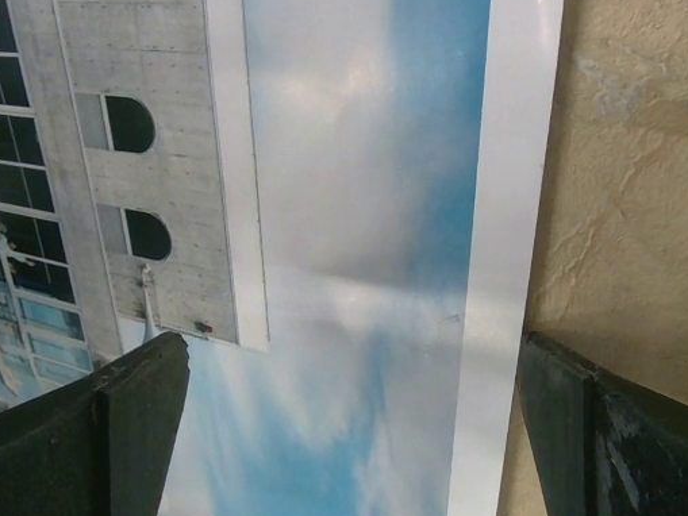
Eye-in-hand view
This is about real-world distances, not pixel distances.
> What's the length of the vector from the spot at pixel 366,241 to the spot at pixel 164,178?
About 2.6 in.
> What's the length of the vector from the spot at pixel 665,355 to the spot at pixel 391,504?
About 3.7 in.
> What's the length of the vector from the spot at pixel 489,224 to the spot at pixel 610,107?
About 1.4 in.
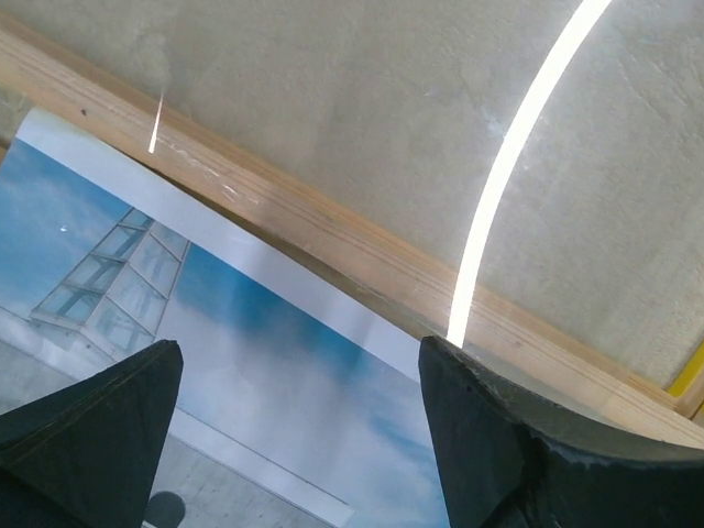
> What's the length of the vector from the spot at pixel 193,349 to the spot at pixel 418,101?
About 5.0 in.
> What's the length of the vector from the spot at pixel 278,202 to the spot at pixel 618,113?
About 5.3 in.
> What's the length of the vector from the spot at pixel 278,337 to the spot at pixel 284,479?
About 2.4 in.
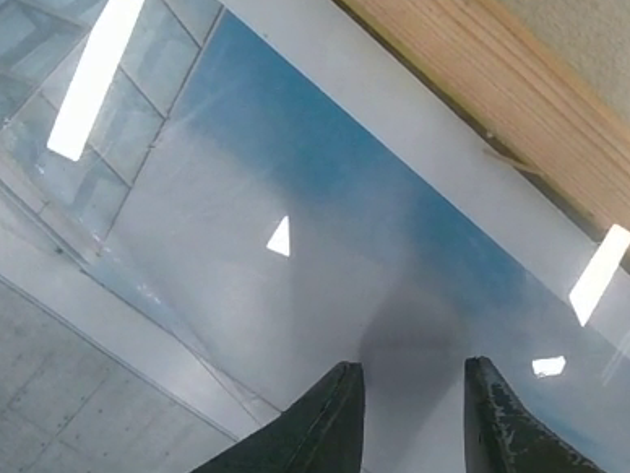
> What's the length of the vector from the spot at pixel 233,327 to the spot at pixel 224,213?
About 1.0 in.
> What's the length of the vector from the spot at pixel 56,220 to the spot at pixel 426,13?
About 3.3 in.
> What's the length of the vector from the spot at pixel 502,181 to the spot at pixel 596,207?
About 0.8 in.
